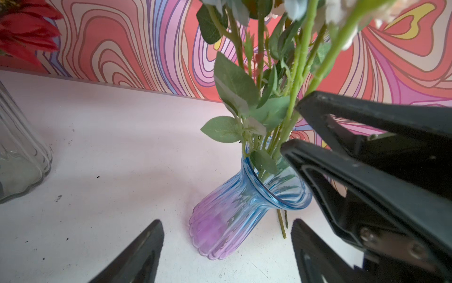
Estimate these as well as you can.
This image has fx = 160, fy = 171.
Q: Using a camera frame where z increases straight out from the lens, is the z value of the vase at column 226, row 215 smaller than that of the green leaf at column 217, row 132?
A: no
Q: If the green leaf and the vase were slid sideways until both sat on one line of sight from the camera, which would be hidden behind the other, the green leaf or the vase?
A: the vase
